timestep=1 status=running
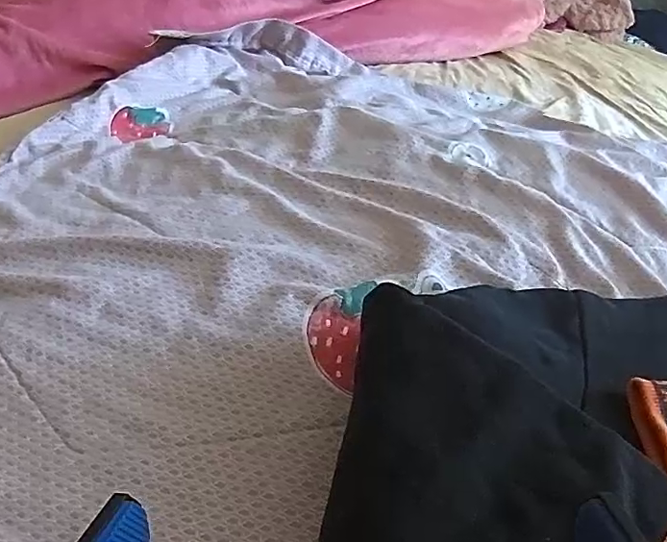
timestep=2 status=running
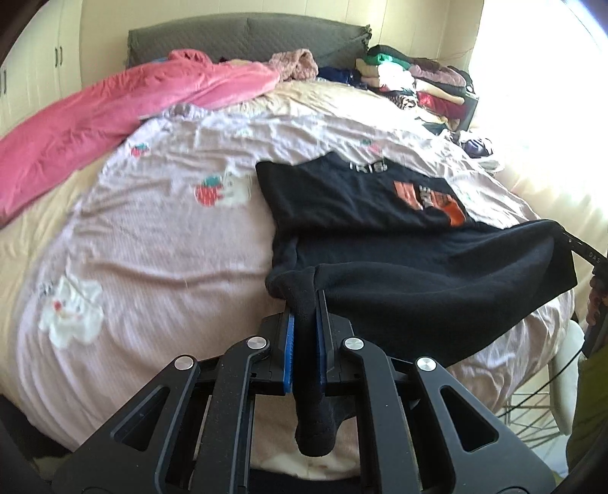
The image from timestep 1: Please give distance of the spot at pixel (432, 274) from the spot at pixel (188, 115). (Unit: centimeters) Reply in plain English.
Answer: I get 31.3 cm.
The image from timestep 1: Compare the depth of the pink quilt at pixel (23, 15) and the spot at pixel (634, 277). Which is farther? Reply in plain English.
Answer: The more distant is the pink quilt at pixel (23, 15).
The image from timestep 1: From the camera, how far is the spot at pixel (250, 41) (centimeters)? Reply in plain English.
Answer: Somewhere near 64.1 cm.
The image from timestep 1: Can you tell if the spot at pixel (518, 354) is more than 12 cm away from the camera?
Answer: Yes
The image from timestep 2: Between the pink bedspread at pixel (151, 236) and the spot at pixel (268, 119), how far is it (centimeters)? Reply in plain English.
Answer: Close to 47.5 cm.
